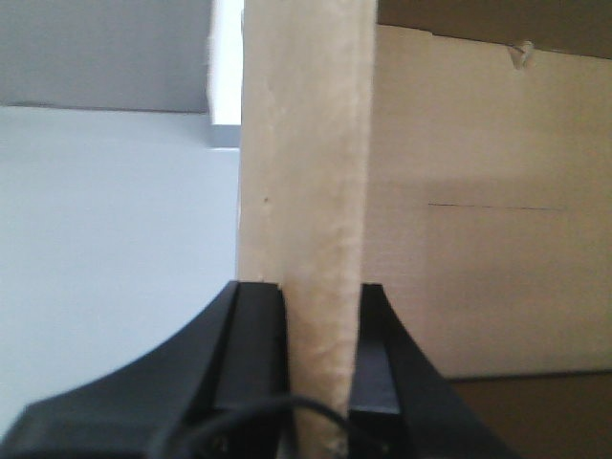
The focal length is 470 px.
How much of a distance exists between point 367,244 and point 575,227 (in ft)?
0.58

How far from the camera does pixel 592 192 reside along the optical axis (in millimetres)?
394

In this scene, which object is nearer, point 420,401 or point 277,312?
point 420,401

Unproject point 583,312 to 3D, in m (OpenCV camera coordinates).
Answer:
(0.230, 0.083, 0.380)

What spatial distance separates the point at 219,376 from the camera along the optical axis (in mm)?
77

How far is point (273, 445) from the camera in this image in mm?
80

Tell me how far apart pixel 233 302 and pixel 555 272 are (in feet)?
1.16

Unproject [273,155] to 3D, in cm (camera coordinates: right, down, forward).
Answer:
(-0.6, -1.5, 13.2)

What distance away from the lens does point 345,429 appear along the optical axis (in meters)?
0.07

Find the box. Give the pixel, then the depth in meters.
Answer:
(306, 142), 0.098 meters

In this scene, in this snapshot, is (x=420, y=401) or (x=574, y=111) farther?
(x=574, y=111)

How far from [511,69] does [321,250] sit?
354 mm

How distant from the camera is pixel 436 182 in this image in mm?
358

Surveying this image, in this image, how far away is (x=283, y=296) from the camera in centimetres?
10.3

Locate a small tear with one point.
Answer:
(521,53)

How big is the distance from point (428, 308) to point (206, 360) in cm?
30.4

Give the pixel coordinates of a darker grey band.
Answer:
[96, 47]

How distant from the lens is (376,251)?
0.35 meters

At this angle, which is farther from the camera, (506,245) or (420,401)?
(506,245)

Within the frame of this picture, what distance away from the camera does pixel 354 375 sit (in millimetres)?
78
